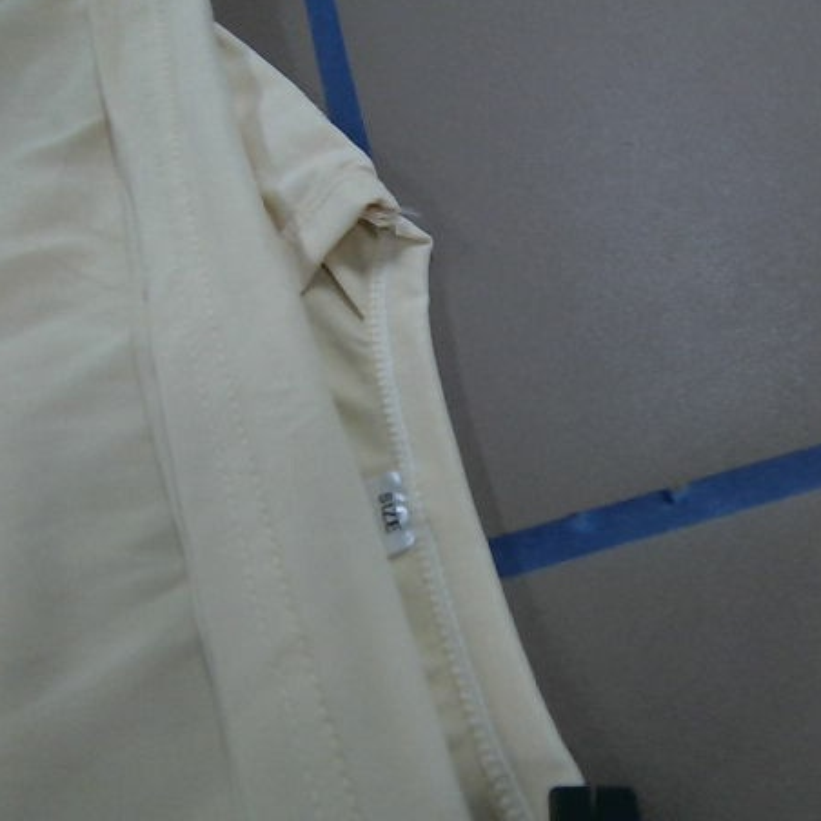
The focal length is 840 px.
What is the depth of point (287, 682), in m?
0.173
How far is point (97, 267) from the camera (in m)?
0.247
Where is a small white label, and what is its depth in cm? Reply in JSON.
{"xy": [385, 489], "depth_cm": 20.3}
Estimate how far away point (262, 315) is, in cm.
21.5
